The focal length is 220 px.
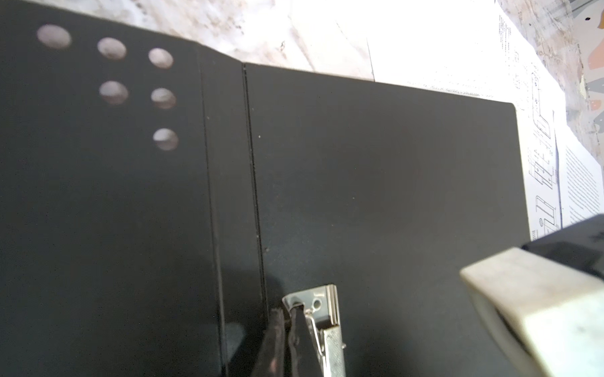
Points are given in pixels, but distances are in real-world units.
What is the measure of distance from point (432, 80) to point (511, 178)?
12.7 centimetres

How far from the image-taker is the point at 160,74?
0.085m

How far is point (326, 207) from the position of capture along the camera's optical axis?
0.114 metres

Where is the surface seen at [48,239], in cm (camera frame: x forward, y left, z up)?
(6.3, 7.7, -1.4)

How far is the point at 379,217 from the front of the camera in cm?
13.0

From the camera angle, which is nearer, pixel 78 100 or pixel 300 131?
pixel 78 100

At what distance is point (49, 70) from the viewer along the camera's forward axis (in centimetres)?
6.8

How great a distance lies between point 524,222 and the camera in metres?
0.227

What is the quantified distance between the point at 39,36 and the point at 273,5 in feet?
0.322

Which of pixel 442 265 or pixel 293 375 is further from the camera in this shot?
pixel 442 265

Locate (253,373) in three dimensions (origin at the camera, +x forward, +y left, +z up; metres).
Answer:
(0.061, 0.014, -0.049)

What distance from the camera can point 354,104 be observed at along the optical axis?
135 millimetres

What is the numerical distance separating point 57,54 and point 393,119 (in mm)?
158

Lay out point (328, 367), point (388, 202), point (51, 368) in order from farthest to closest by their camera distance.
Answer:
point (388, 202), point (328, 367), point (51, 368)

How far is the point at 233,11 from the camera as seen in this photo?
0.360 feet

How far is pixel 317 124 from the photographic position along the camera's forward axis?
0.389 feet

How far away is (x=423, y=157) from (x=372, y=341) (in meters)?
0.114

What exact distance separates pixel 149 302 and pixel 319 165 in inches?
3.49

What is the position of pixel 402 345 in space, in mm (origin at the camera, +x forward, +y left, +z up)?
(125, -56, -83)

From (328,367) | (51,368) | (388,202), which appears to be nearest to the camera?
(51,368)

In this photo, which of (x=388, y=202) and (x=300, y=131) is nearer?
(x=300, y=131)

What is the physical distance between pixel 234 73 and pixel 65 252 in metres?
0.087

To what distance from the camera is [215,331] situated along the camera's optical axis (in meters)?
0.081
